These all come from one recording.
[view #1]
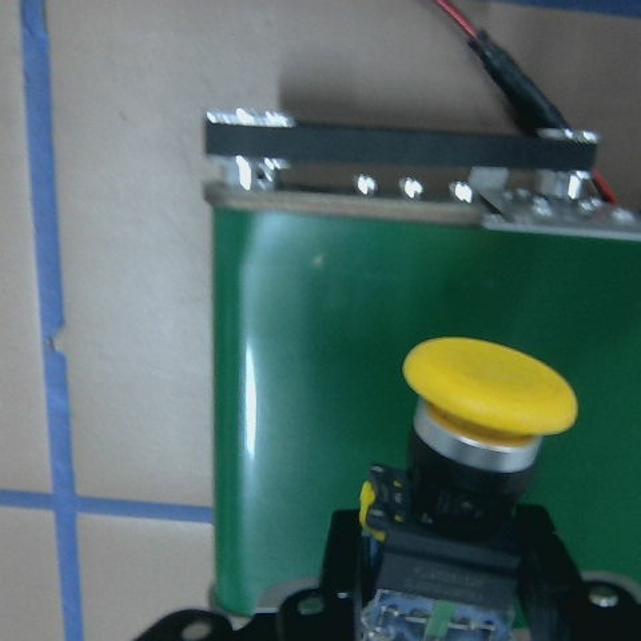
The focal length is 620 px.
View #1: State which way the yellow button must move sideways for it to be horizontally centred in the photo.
left
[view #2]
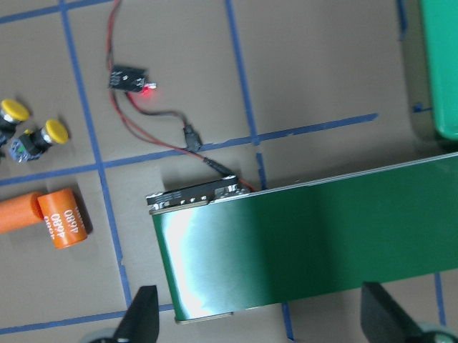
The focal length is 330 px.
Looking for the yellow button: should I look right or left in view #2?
left
